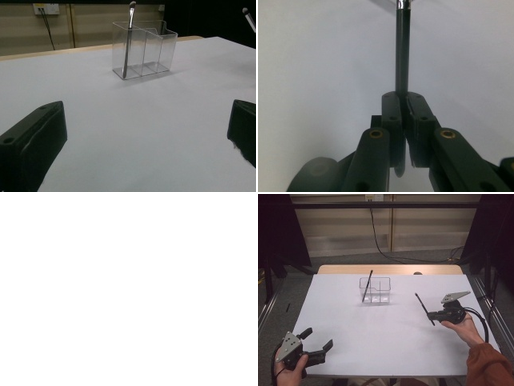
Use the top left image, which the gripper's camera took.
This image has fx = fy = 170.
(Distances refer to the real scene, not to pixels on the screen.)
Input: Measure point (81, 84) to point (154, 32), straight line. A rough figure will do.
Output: 197 millimeters.
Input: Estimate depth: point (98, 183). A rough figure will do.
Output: 173 millimeters.
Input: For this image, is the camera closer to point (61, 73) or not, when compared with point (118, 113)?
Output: No.
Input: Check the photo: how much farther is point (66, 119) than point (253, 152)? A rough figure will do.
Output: 168 millimeters.
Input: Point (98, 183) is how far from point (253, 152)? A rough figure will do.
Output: 143 millimeters.
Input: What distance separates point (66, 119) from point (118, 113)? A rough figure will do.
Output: 75 millimeters.
